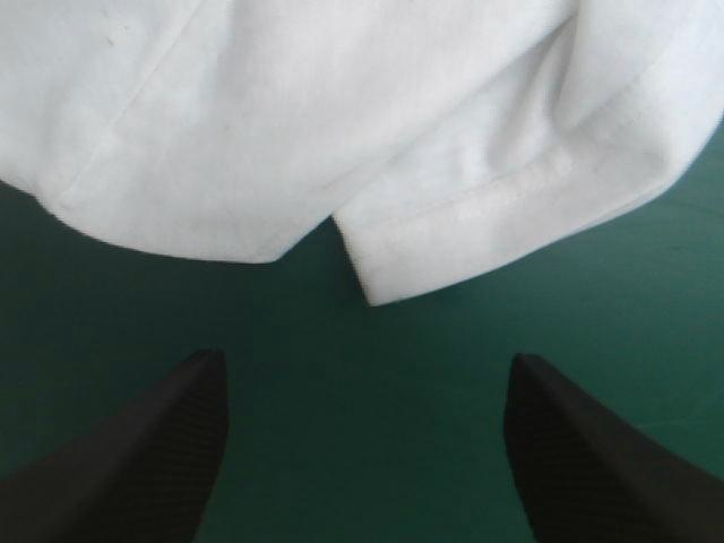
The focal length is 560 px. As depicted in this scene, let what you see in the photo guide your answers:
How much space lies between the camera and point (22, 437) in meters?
0.168

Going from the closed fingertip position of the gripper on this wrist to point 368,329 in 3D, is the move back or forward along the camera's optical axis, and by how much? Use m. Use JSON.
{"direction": "forward", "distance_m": 0.037}

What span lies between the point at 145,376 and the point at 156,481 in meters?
0.082

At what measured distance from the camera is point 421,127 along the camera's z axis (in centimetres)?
12.8

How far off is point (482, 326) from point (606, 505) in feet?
0.270

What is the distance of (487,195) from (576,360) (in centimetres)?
5.9

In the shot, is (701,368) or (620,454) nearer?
(620,454)

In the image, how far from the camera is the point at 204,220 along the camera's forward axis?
139 millimetres

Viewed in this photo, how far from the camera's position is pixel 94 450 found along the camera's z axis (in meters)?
0.080

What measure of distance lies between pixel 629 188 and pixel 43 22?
14.3cm

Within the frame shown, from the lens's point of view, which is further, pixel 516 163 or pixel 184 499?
pixel 516 163

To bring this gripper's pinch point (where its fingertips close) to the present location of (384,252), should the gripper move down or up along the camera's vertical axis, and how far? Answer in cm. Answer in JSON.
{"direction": "up", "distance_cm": 3.0}

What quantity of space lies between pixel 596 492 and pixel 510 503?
0.349 feet

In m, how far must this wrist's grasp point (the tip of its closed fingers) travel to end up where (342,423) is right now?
0.051

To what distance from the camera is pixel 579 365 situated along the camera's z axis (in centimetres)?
16.3

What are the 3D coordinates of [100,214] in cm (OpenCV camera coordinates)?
(-6.4, -0.8, 13.8)

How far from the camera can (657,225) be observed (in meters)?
0.150

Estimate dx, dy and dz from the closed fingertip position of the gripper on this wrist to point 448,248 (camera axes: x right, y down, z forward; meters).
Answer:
(0.021, -0.031, 0.018)

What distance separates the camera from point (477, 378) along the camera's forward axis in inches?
6.44

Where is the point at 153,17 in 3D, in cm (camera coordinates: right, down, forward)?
(-4.7, -5.2, 12.8)

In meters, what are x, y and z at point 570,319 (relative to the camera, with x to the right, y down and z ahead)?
(0.059, 0.021, 0.158)

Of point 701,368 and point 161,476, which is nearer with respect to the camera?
point 161,476

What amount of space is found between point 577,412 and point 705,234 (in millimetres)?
87

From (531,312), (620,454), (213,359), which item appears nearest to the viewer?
(620,454)

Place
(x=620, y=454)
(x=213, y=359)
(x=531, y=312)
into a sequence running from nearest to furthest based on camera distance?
1. (x=620, y=454)
2. (x=213, y=359)
3. (x=531, y=312)

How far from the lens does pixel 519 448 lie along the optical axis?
0.112 meters

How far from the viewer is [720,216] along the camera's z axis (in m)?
0.150
